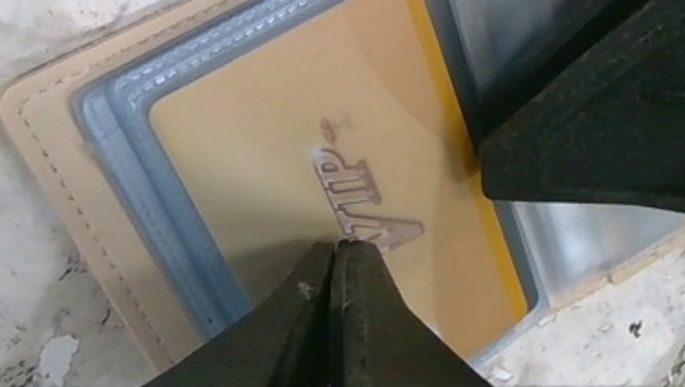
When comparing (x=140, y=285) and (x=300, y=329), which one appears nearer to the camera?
(x=300, y=329)

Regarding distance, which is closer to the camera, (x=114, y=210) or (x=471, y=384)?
(x=471, y=384)

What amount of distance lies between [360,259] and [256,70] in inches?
1.48

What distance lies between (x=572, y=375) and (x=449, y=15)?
10.8 centimetres

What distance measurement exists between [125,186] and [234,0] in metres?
0.038

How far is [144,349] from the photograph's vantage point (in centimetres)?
15.4

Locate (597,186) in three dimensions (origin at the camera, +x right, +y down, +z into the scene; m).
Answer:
(0.047, -0.001, 0.143)

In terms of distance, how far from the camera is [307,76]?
142 mm

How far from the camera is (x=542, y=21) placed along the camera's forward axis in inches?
6.35

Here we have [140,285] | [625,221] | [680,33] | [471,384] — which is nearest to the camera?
[471,384]

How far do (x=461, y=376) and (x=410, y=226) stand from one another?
3.03 inches

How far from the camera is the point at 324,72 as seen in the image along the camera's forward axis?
142 millimetres

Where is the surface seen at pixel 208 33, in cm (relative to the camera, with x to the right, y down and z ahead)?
(-2.3, -2.7, 13.6)

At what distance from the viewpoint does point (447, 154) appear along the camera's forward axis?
15.8 cm

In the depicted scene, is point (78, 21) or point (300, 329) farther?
point (78, 21)

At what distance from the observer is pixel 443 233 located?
16.4 cm

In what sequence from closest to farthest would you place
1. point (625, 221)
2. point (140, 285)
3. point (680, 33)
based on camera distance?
point (680, 33) < point (140, 285) < point (625, 221)

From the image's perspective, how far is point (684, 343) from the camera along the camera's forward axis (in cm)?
22.3

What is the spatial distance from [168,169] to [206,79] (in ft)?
0.056

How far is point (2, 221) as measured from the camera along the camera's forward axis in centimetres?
14.2

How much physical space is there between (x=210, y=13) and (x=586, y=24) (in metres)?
0.070

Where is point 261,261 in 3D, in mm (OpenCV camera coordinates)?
(-15, 13, 150)

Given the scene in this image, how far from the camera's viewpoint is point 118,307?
0.149 meters
